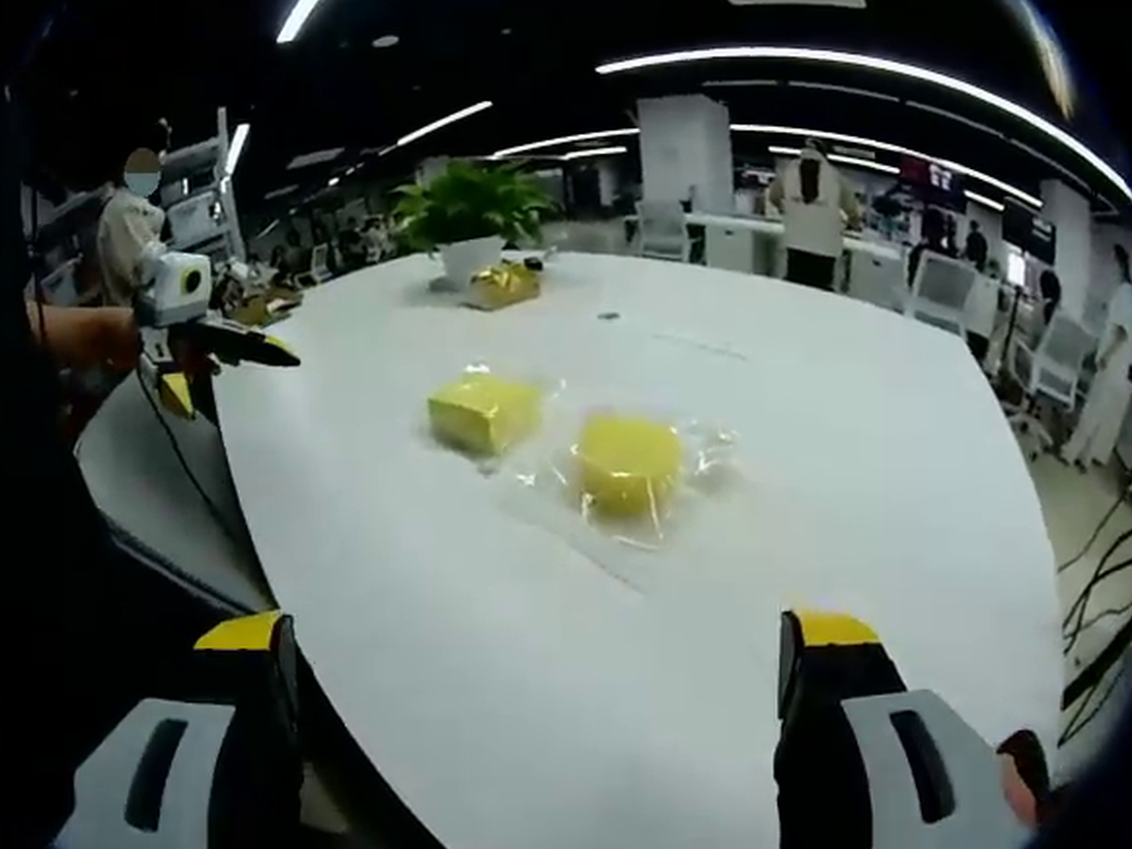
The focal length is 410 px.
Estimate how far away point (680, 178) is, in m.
4.256
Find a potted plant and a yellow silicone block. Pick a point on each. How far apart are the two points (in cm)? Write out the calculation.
Potted plant: at (474, 211), depth ~ 81.4 cm
Yellow silicone block: at (630, 454), depth ~ 28.5 cm
Difference in the image plane ~ 55.9 cm
Depth difference = 81.4 - 28.5 = 52.9 cm
Total distance = sqrt(difference in the image plane**2 + depth difference**2) = sqrt(55.9**2 + 52.9**2) = 77.0 cm
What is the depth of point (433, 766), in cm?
14.9
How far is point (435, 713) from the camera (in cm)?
17.5
